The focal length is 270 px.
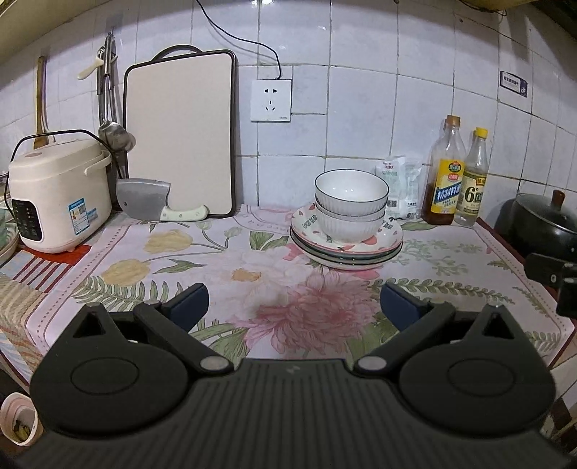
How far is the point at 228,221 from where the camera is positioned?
0.568m

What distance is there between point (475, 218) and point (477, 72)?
1.243 feet

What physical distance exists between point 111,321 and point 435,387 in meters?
0.096

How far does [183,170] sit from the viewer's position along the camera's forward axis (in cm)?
55.7

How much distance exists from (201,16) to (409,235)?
66.8 cm

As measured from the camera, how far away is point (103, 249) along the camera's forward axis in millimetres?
446

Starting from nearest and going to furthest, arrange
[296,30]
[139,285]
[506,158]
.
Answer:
[139,285], [296,30], [506,158]

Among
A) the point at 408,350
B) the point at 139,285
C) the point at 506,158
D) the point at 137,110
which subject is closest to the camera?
the point at 408,350

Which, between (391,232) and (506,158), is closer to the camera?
(391,232)

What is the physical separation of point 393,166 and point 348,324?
384 millimetres

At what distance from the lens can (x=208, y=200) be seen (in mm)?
576

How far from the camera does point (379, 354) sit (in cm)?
6.3

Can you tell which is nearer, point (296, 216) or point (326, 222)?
point (326, 222)

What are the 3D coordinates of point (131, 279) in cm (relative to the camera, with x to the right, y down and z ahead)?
(-26.4, 9.4, 38.3)

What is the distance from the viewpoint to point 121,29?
1.420 feet

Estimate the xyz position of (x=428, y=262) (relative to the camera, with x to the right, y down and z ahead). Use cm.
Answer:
(25.3, 7.4, 44.3)

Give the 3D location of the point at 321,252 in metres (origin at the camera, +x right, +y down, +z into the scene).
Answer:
(0.046, 0.045, 0.398)

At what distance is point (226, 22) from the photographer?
1.483ft

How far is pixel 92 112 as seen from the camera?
52.5cm

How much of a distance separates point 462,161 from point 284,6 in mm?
526

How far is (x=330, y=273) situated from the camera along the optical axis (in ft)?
1.378

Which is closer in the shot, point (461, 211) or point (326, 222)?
point (326, 222)

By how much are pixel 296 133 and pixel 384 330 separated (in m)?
0.435
